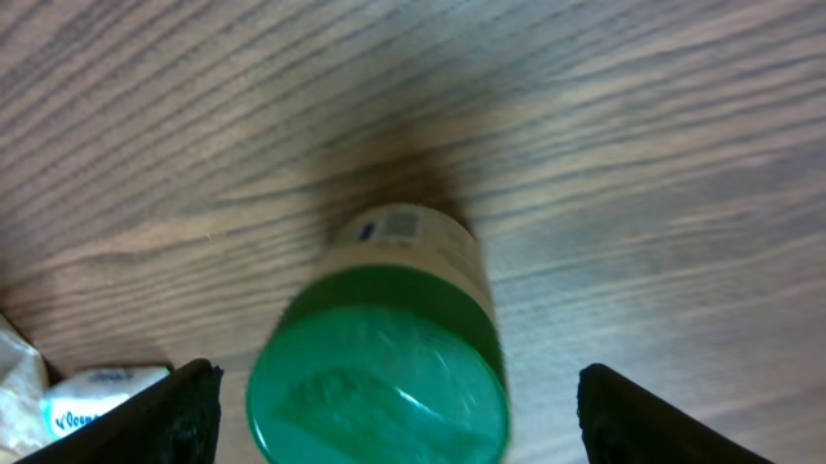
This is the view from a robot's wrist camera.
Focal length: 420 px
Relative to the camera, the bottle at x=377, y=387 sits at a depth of 9.0 cm.
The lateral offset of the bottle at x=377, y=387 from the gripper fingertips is 0.7 cm left.
